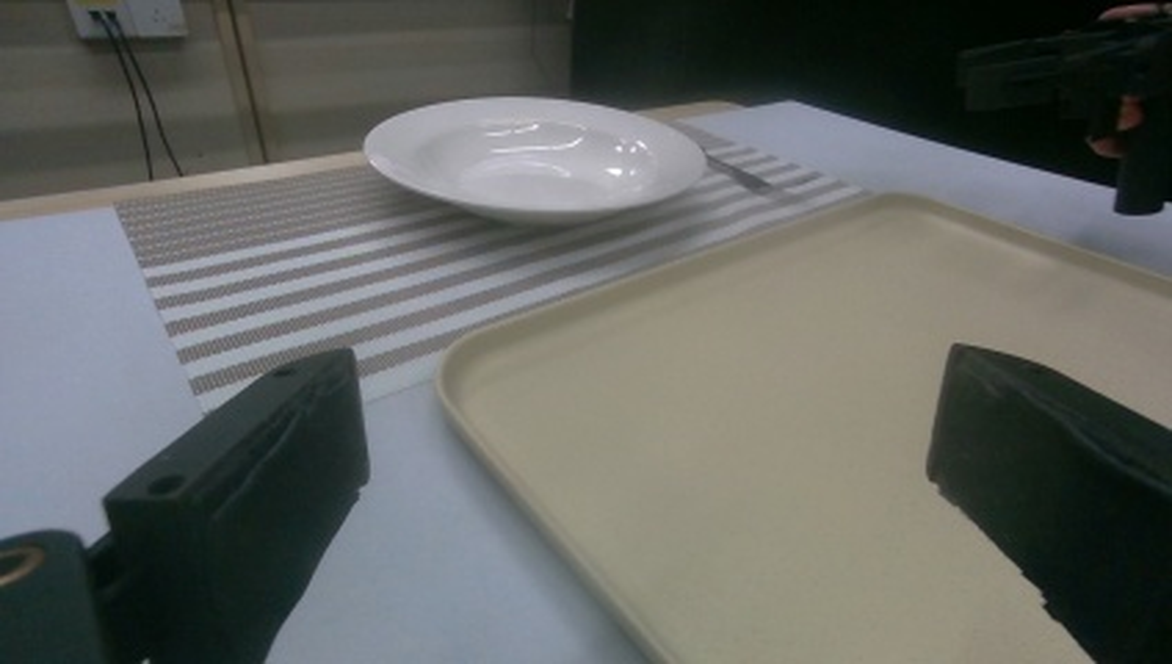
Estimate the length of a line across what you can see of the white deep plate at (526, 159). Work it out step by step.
Physical size: about 20.3 cm
Opposite edges: (371, 160), (703, 160)
Size in the image = 703 - 371 = 332 px
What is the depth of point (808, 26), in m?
1.025
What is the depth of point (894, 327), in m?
0.294
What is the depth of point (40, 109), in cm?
108.0
